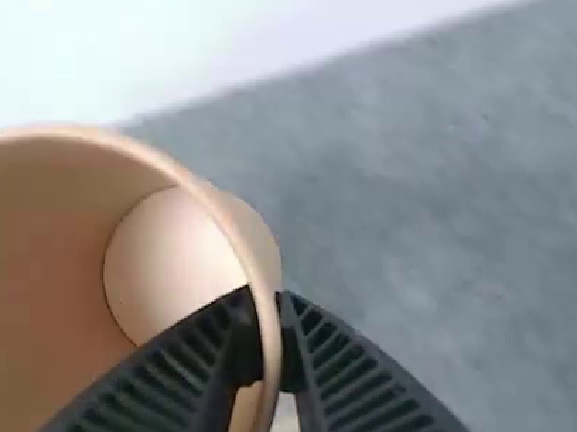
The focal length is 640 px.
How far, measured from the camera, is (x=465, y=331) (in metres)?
0.368

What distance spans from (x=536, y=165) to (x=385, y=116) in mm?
110

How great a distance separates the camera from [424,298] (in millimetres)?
384

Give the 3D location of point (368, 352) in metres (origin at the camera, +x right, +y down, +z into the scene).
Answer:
(0.013, 0.023, 0.106)

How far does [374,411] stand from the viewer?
0.094m

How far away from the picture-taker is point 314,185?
44.3 cm

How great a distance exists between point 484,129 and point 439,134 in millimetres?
30

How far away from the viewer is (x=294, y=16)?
470 mm

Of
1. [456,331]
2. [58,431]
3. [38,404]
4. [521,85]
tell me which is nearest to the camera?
[58,431]

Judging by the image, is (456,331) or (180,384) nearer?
(180,384)

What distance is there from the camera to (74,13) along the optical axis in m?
0.440

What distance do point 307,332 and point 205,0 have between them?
379mm

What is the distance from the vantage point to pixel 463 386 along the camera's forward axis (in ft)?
1.164

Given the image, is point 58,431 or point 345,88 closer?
point 58,431

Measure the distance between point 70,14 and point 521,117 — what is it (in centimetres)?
31.6

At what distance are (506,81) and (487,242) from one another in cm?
12.8

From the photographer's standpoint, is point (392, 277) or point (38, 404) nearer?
point (38, 404)

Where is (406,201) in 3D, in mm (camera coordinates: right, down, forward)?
(78, -10, 418)

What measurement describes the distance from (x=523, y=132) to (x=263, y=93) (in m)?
0.197

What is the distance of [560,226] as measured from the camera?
15.07 inches

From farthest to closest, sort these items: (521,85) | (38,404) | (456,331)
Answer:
(521,85) → (456,331) → (38,404)

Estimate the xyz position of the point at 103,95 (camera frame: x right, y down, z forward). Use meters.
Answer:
(-0.145, -0.095, 0.505)

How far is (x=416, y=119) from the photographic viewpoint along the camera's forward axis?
447 millimetres
